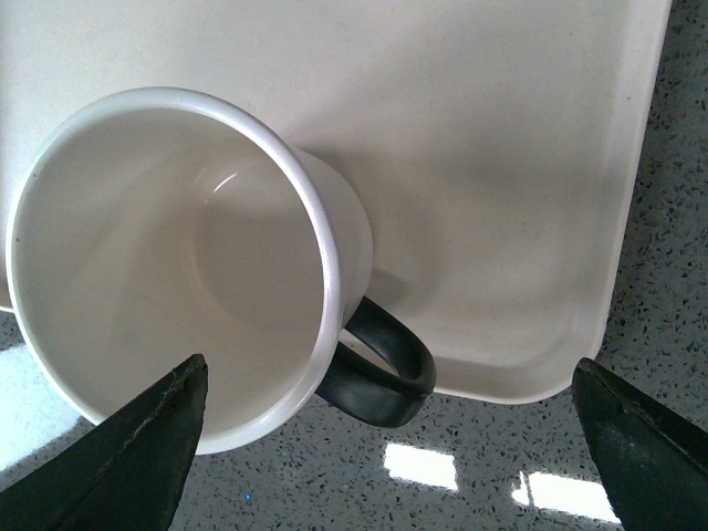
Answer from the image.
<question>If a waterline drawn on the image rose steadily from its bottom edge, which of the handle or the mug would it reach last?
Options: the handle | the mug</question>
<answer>the mug</answer>
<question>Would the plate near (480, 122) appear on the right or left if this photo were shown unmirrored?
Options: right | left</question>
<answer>right</answer>
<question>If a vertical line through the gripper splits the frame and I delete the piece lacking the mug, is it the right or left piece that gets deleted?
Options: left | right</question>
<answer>right</answer>
